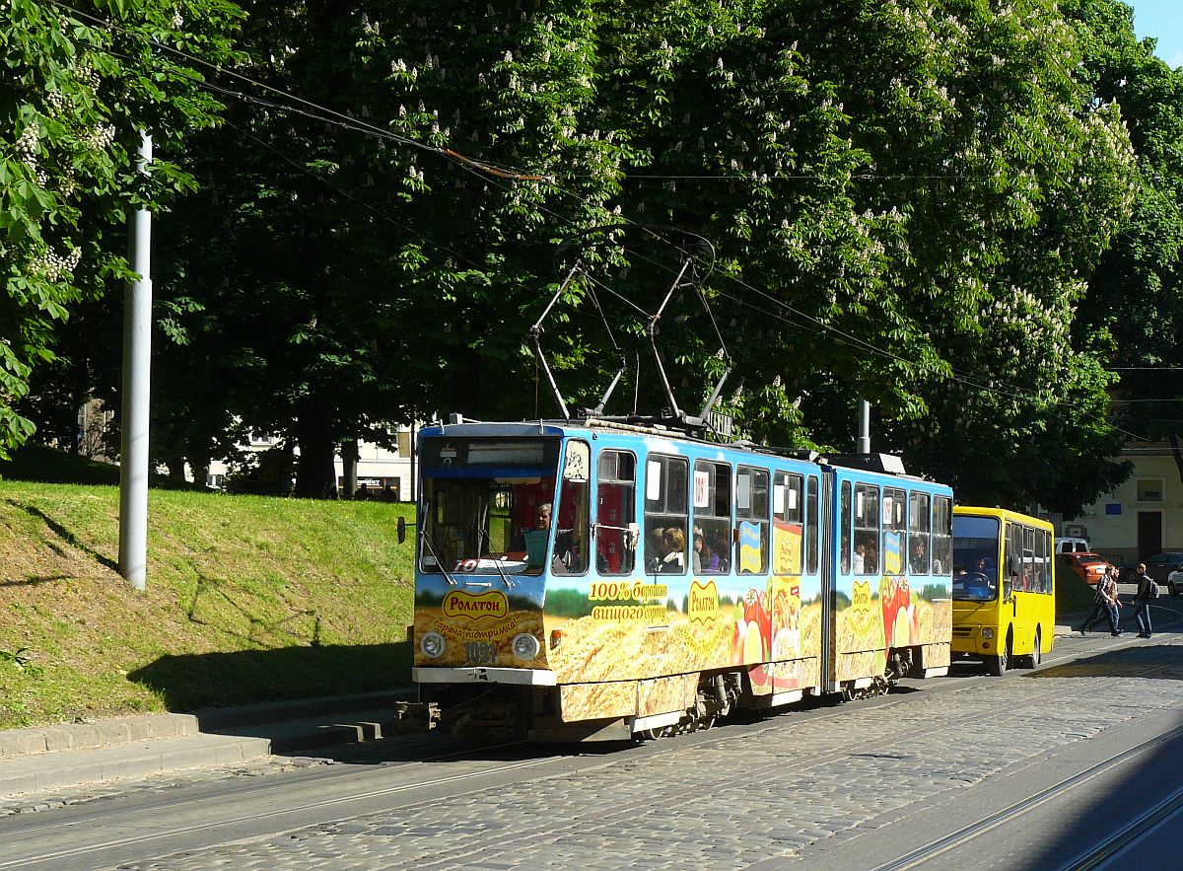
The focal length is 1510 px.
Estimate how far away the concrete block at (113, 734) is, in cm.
1353.1
